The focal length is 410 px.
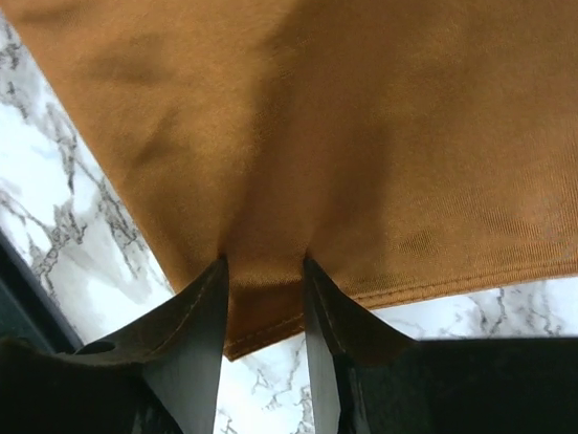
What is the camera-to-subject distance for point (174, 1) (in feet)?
0.349

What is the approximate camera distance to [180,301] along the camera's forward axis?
103mm

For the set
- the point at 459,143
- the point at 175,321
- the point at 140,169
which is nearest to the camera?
the point at 175,321

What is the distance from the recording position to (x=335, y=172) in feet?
0.408

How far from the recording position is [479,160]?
0.377 feet

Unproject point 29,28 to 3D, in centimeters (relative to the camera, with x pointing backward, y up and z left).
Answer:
(-11.6, 5.5, 7.5)

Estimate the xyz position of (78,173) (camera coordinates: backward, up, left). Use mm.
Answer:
(-150, 16, 78)

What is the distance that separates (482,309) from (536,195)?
0.050 metres

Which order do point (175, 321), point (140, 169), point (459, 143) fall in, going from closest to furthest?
point (175, 321), point (459, 143), point (140, 169)

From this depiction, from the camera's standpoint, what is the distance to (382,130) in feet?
0.379

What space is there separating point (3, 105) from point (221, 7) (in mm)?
91

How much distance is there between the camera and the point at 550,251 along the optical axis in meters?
0.124

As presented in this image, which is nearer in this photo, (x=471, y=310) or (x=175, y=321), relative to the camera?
(x=175, y=321)

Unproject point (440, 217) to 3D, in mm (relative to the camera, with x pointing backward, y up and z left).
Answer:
(-126, 0, -46)

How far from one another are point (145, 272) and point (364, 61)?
0.121 m

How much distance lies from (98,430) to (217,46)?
9.5 cm

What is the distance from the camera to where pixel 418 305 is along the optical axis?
0.152m

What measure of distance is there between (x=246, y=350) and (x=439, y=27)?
12.8 centimetres

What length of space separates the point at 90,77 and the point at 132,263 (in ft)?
0.259

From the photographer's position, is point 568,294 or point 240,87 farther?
point 568,294

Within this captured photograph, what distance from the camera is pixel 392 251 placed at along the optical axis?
0.442 feet

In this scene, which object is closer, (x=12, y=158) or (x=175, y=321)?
(x=175, y=321)

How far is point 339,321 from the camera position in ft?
0.291
